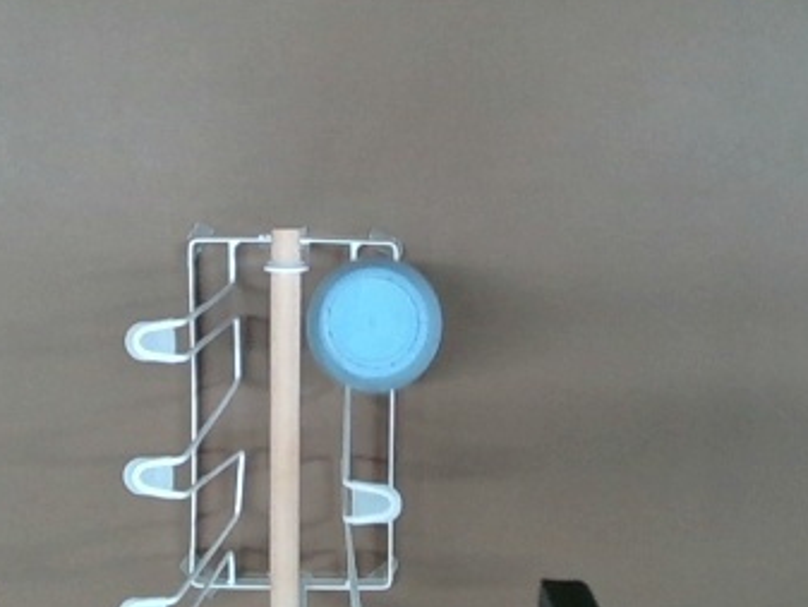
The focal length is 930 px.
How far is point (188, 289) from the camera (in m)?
0.597
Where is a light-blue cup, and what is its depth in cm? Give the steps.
Pixel: (375, 315)
Edge pixels: (308, 326), (442, 326)
Size in the image = 442 - 308 = 134 px
True size: about 6.4 cm
Depth = focal length * true size / size in the image = 930 * 6.4 / 134 = 44.4 cm
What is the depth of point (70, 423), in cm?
60.8
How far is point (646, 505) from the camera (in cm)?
61.5
